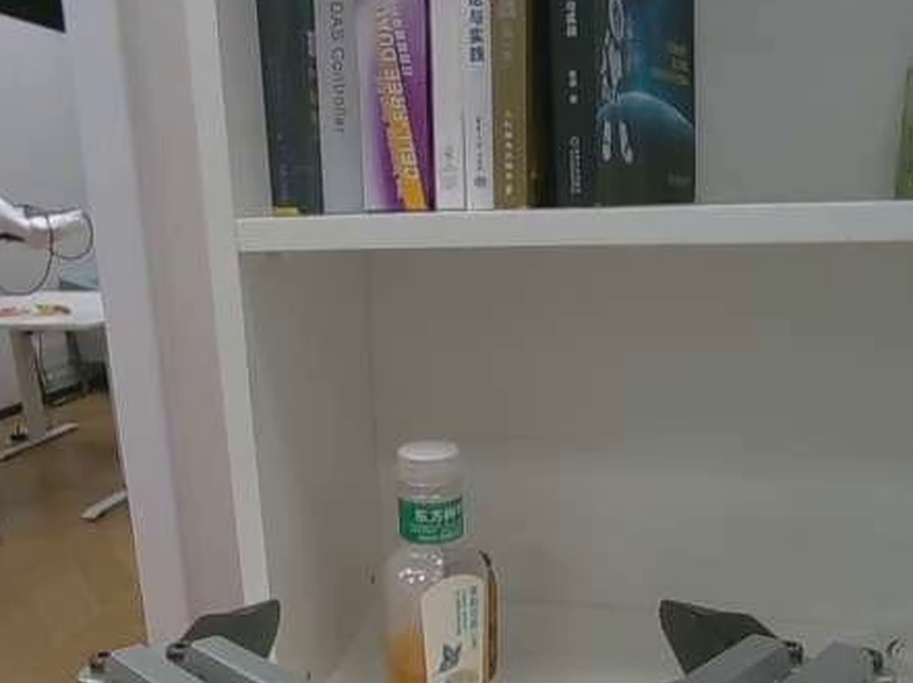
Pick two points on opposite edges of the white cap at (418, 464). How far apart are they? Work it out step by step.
Actual size ≈ 3.9 cm
Endpoints: (396, 464), (460, 464)
Size in pixels = 460 - 396 = 64 px
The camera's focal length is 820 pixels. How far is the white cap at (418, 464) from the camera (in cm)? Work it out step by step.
Depth = focal length · actual size / size in pixels = 820 · 3.9 / 64 = 50.0 cm
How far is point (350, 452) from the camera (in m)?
0.66
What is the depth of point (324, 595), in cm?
60.1
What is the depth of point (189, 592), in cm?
82.0
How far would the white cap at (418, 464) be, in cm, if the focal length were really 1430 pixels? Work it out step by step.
Depth = focal length · actual size / size in pixels = 1430 · 3.9 / 64 = 87.1 cm
